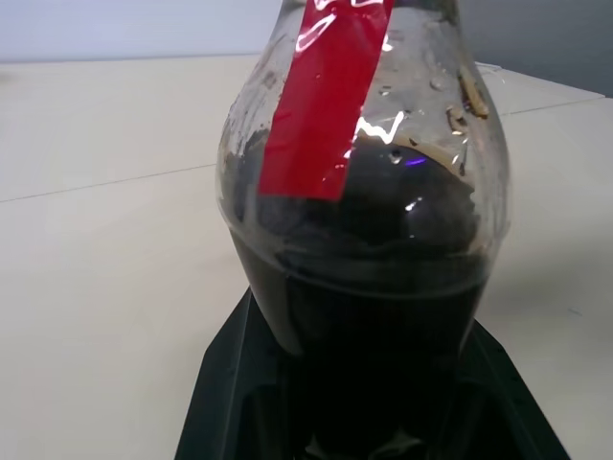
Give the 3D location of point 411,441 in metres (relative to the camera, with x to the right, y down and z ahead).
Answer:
(0.018, 0.036, 0.066)

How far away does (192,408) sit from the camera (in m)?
0.058

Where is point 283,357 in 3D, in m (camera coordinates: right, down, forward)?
(-0.004, 0.021, 0.064)

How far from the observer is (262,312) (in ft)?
0.230

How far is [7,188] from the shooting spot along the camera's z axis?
0.241m

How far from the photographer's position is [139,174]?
0.268 metres

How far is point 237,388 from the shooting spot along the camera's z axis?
0.192 ft

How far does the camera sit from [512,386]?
0.065 m

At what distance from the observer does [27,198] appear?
23.4 centimetres

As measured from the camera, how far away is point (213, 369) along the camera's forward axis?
0.204 feet

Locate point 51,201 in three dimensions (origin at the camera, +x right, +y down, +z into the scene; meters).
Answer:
(-0.161, -0.019, 0.233)

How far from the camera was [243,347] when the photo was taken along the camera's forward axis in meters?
0.064
